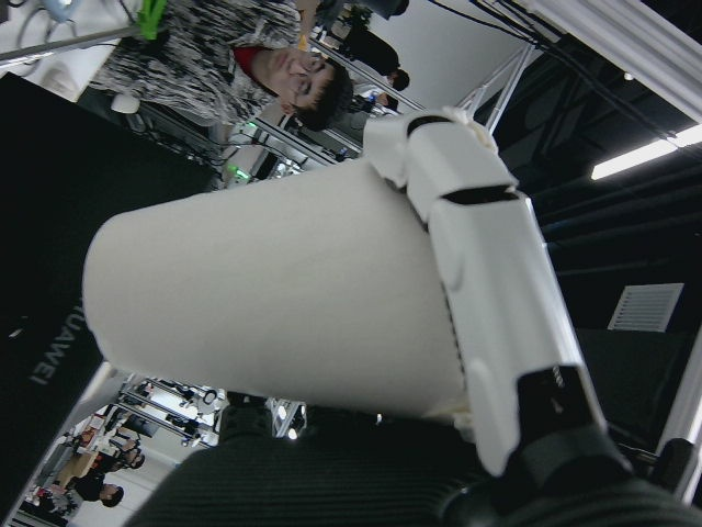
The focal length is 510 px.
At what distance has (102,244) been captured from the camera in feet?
0.481

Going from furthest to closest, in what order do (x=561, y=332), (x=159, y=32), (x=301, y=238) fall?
(x=159, y=32), (x=301, y=238), (x=561, y=332)

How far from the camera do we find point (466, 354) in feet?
0.281

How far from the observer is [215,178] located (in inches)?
25.17

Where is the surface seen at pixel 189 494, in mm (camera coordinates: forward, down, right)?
(94, 42, -30)

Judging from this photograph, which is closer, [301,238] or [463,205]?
[463,205]

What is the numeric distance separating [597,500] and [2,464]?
62.9cm

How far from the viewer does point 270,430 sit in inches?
5.85

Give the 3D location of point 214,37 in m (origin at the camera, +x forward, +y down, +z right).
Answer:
(1.376, -0.621, -0.374)

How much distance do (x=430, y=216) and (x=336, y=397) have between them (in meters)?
0.052

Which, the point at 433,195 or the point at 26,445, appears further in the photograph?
the point at 26,445

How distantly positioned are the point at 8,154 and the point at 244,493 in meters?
0.635

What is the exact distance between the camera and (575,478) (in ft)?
0.227

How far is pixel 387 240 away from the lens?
11.3 cm

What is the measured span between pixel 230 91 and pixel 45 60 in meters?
0.604

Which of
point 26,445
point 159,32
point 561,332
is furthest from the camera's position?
point 159,32

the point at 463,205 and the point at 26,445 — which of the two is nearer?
the point at 463,205

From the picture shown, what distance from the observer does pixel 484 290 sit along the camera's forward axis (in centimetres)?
8.4

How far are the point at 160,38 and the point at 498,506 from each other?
151.3cm

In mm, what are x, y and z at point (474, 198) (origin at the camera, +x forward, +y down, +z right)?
(93, -13, 22)

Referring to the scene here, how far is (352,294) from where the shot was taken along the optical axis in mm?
112

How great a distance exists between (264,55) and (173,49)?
0.791ft

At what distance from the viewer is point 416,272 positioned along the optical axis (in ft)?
0.360
